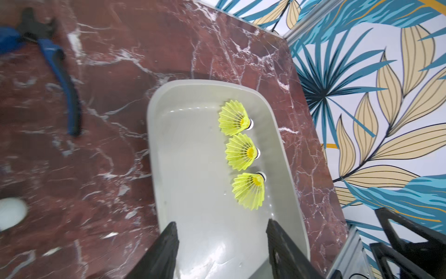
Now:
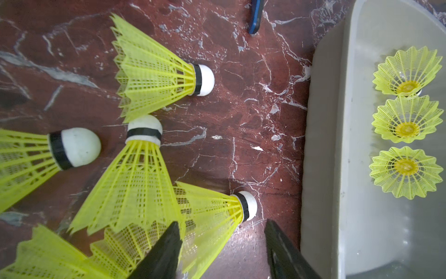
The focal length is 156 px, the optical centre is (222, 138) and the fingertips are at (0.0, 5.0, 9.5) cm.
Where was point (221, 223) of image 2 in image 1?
out of view
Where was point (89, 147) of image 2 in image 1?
out of view
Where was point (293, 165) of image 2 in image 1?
[156, 228]
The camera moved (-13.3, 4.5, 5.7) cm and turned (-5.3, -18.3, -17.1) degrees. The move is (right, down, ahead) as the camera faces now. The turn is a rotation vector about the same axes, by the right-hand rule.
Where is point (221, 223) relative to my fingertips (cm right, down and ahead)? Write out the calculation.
Same point in image 1: out of view, so can't triangulate
Estimated depth ≈ 11.9 cm
Right of the camera ≈ -0.1 cm
Down from the camera ≈ 6.0 cm
From the fingertips = (right, down, depth) - fingertips = (-0.1, 6.0, 11.9) - (0.0, 5.0, 9.5) = (-0.1, 1.0, 2.4) cm
Between the fingers? no
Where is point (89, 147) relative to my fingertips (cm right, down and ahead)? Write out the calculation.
Same point in image 1: out of view, so can't triangulate
Estimated depth ≈ 11.0 cm
Right of the camera = (x - centre x) × depth / focal length = (89 - 222) × 11.0 / 156 = -9.4 cm
Down from the camera = (y - centre y) × depth / focal length = (147 - 138) × 11.0 / 156 = 0.6 cm
From the fingertips = (right, down, depth) - fingertips = (-9.4, 0.6, 11.0) - (0.0, 5.0, 9.5) = (-9.4, -4.4, 1.5) cm
Between the fingers? no
